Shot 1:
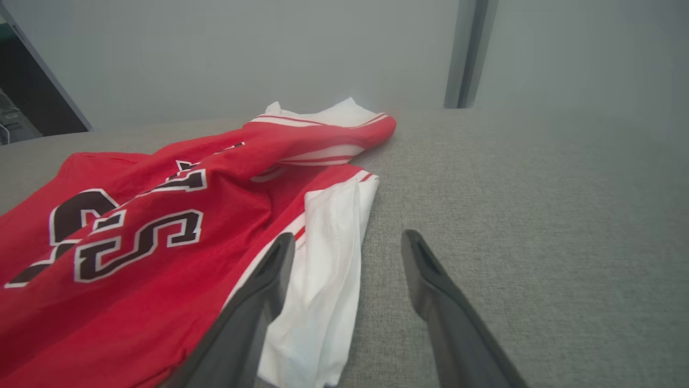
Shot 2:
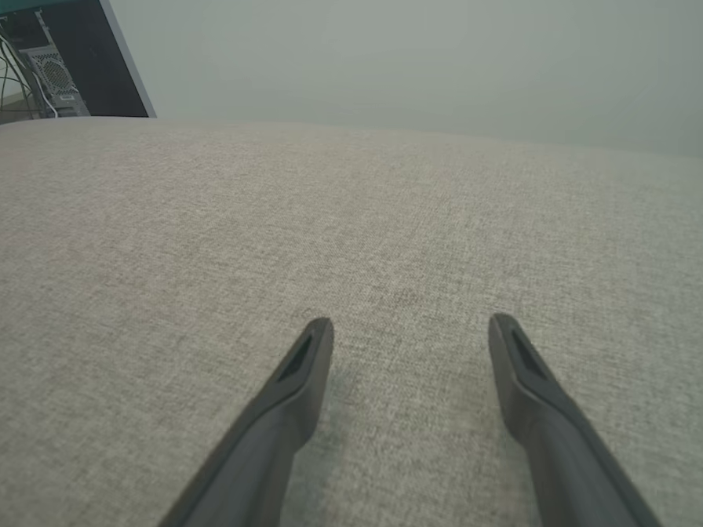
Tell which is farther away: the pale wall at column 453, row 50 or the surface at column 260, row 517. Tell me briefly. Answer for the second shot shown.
The pale wall at column 453, row 50 is further away.
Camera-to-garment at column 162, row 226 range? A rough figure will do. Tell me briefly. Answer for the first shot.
6 inches, roughly.
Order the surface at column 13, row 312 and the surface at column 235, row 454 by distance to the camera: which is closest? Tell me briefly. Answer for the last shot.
The surface at column 235, row 454 is nearer the lens.
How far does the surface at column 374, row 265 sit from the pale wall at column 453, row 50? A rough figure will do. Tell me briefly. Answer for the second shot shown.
Around 19 inches, point to point.
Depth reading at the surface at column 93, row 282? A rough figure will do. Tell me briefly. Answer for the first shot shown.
5 inches.
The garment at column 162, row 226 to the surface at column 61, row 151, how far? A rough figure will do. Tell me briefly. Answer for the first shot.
13 inches or so.
